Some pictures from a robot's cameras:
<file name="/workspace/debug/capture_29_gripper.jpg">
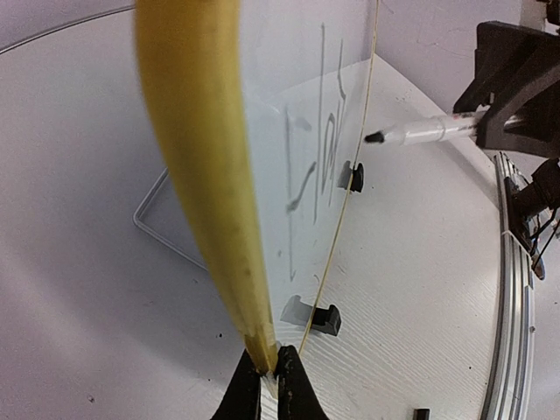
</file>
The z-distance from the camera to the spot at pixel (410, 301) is twenty-seven centimetres.
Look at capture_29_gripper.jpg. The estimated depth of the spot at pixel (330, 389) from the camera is nineteen centimetres.
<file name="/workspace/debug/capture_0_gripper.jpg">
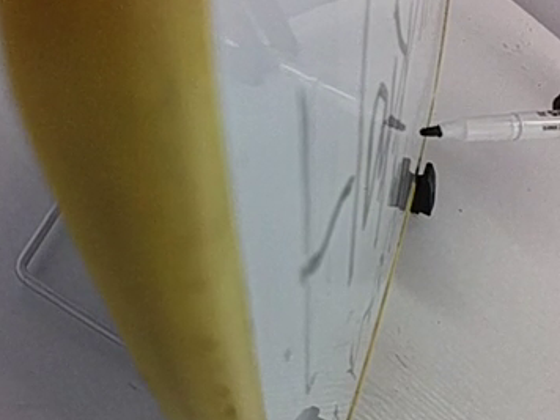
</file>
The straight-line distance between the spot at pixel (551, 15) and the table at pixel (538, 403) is fifty-six centimetres.
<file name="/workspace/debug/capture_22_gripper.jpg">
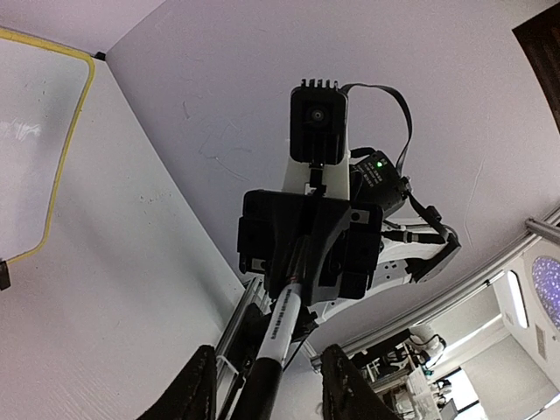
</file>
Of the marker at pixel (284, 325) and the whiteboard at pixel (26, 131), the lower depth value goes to the marker.
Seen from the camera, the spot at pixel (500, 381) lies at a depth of three hundred twenty-eight centimetres.
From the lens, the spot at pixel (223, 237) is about seventy-two centimetres away.
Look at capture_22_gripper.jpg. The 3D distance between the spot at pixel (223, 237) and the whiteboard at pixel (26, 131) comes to fifty-six centimetres.
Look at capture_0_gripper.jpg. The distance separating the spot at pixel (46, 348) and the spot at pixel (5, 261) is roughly four centimetres.
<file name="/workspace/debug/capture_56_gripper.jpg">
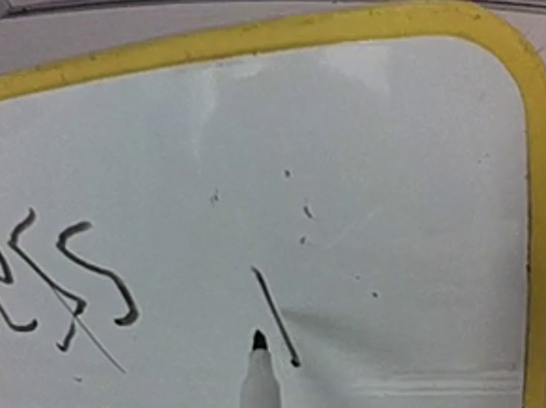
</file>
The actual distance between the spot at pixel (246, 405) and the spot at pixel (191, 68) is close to seven centimetres.
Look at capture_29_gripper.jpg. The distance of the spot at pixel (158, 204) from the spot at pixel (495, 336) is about forty-two centimetres.
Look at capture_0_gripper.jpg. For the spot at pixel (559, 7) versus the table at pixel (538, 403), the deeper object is the spot at pixel (559, 7).
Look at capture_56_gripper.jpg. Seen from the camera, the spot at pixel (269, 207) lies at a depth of thirteen centimetres.
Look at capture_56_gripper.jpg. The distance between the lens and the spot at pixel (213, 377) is sixteen centimetres.
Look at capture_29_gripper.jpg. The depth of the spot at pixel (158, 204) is twenty-two centimetres.
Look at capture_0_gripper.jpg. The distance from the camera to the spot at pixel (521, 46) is fifty-three centimetres.
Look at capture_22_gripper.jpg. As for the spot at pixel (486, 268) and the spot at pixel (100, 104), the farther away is the spot at pixel (486, 268).
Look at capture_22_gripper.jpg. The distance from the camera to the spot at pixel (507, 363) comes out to three hundred thirty-six centimetres.
